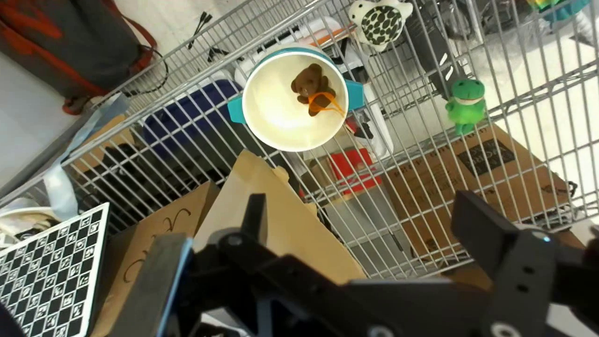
How much distance separates the camera from the green frog toy at <465, 105>?
Answer:
42.9 centimeters.
Is the gap between the camera and the bowl at <269, 105> smaller than 20 centimeters? (yes/no)
Answer:
No.
Estimate how far from the lens the small brown bear at <310, 84> is.
Answer:
41.5 centimeters.
Not the pixel distance, the real one: how far is the surface at <28, 213> from the turtle toy at <379, 25>?
Answer:
56.0 centimeters.
I want the one farther from the camera, the surface at <28, 213> or the turtle toy at <379, 25>.
Answer:
The surface at <28, 213>.
Report the point-to-point distance between the checkered board at <54, 271> and the small brown bear at <310, 84>.
Answer:
44.0 centimeters.
